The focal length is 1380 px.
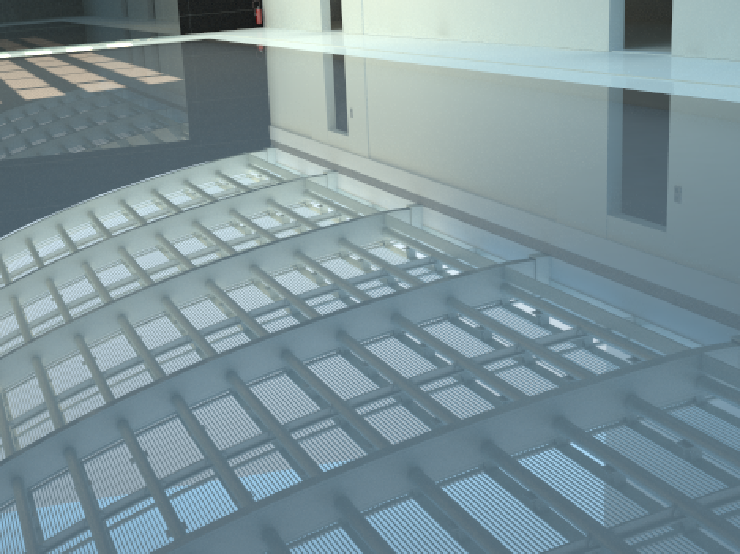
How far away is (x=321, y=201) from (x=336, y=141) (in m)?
3.40

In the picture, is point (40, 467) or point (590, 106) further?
point (590, 106)

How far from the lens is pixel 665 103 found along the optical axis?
1417 centimetres

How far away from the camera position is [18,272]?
789 centimetres

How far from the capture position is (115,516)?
13.3 feet

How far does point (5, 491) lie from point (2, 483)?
3.3 inches

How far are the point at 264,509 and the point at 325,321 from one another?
7.56 ft

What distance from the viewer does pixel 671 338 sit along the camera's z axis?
572cm

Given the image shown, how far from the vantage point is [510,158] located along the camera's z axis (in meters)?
11.1

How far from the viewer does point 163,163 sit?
1232 cm

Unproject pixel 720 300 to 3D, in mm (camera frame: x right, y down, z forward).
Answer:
(1531, 120, 6284)

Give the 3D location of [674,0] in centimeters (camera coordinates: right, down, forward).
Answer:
(391, -352, 1909)

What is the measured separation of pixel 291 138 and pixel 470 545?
1004 centimetres

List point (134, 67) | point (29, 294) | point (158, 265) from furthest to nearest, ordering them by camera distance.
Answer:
point (134, 67) → point (158, 265) → point (29, 294)

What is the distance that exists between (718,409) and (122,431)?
207 centimetres

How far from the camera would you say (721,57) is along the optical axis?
1812 centimetres

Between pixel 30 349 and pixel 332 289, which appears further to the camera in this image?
pixel 332 289

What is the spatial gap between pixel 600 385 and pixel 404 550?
1.62 metres

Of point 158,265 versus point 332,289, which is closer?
point 332,289

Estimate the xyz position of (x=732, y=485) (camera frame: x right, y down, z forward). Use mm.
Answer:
(1057, 615, 4103)

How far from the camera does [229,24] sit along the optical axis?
39877 millimetres

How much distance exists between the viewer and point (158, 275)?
7559mm

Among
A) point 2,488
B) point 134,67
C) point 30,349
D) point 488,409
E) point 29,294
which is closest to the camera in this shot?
point 2,488
